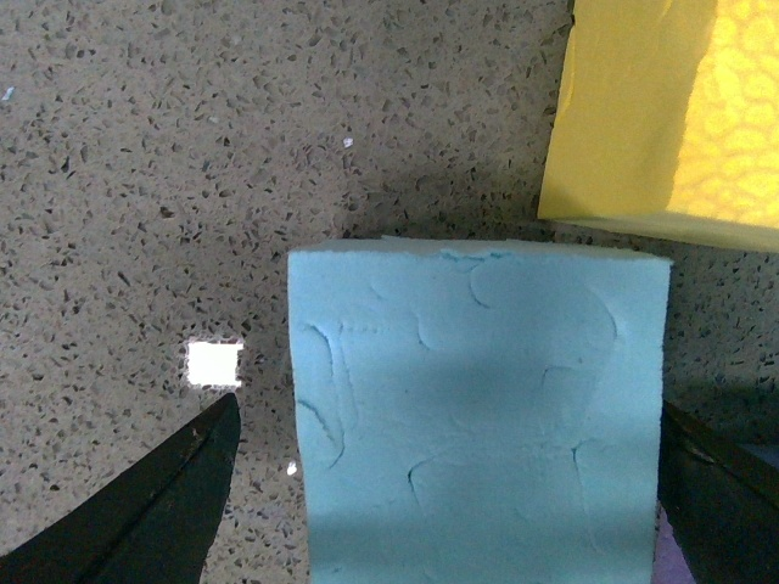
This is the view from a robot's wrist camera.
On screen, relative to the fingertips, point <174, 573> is lower.
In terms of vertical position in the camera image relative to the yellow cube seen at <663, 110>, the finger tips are further down.
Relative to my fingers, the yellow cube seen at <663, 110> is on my right.
